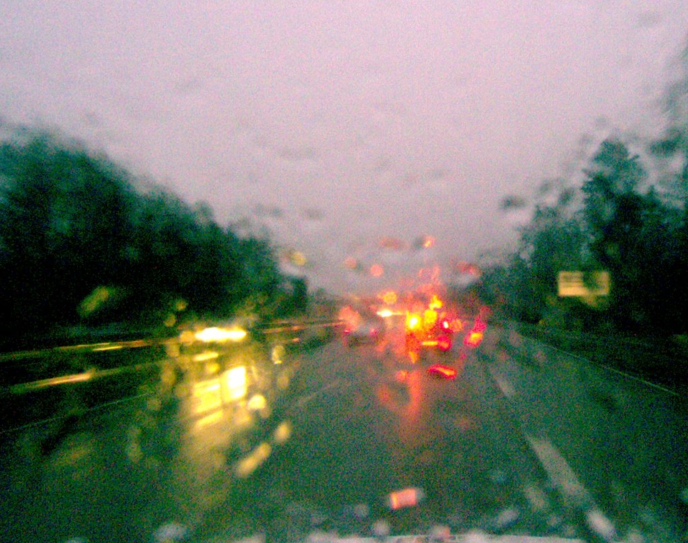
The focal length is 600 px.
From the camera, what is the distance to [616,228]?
4002cm

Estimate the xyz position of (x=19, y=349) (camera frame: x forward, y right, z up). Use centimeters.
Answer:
(1131, -544, -134)

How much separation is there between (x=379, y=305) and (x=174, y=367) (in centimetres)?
1313

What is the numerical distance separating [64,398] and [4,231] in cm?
2641

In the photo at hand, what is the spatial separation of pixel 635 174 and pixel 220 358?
31.9 metres

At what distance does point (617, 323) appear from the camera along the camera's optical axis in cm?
3978

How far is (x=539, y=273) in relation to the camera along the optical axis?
4167cm

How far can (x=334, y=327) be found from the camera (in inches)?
1125

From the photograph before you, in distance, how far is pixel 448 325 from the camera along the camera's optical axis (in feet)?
62.5

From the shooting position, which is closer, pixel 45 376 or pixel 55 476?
pixel 55 476

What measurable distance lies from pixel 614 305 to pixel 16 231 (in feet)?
120

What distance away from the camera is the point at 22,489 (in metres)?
6.00

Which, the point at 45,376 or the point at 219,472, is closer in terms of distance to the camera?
the point at 219,472

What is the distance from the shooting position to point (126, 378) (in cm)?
1495

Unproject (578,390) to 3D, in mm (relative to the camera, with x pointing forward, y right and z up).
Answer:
(40150, 16582, -8224)

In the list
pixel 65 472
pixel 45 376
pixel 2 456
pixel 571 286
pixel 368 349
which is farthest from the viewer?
pixel 571 286

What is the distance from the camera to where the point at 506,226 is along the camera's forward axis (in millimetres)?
42181

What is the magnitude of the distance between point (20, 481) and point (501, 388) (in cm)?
776

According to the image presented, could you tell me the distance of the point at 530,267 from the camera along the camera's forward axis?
4189 cm

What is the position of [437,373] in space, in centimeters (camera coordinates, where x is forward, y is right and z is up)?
(1870, 302, -316)

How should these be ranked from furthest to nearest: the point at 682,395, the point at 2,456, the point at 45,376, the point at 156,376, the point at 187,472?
the point at 156,376
the point at 45,376
the point at 682,395
the point at 2,456
the point at 187,472

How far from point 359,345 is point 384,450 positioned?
71.9ft

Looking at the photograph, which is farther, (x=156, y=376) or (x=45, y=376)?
(x=156, y=376)
